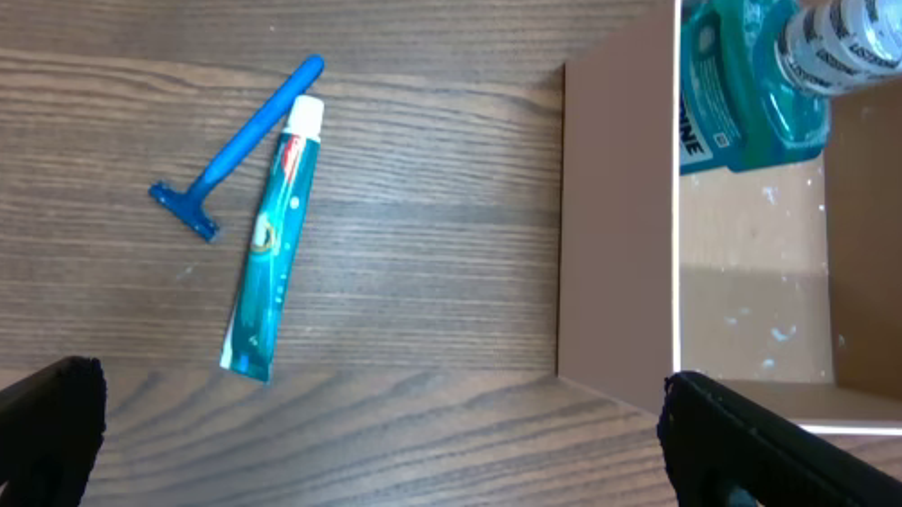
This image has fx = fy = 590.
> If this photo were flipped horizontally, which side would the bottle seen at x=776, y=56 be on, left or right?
left
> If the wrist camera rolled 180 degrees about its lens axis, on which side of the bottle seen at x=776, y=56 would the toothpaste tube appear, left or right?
right
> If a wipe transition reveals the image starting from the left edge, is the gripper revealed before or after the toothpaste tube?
after
